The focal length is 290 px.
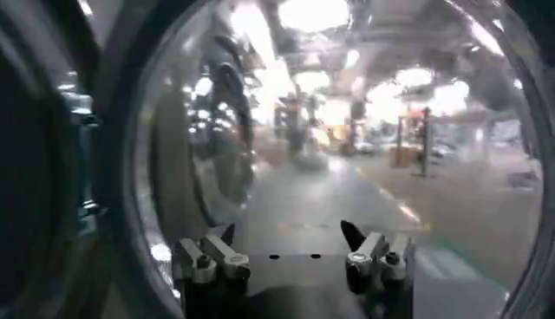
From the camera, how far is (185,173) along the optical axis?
57.4 centimetres

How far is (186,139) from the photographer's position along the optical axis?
588 mm

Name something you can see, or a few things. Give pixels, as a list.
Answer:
- door glass (348,130)
